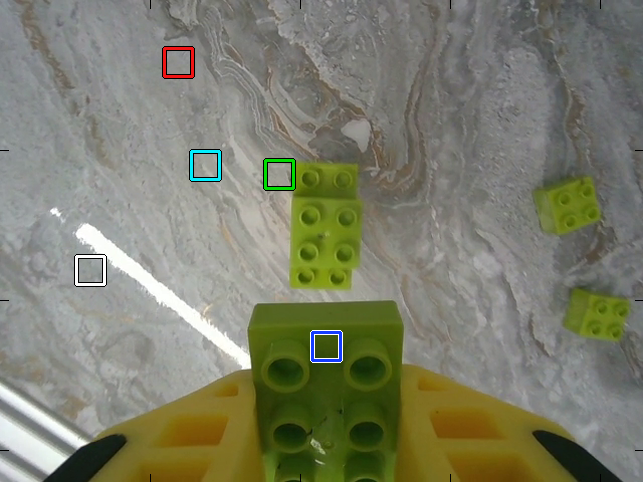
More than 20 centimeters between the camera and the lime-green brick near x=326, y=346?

No.

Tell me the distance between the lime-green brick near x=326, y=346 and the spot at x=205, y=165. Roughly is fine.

21 centimeters.

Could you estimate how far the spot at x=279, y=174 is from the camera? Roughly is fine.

26 centimeters.

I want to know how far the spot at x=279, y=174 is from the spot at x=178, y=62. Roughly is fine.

9 centimeters.

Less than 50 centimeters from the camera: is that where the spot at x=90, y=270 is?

Yes.

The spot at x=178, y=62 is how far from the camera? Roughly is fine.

25 centimeters.

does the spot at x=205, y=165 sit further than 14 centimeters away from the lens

Yes.

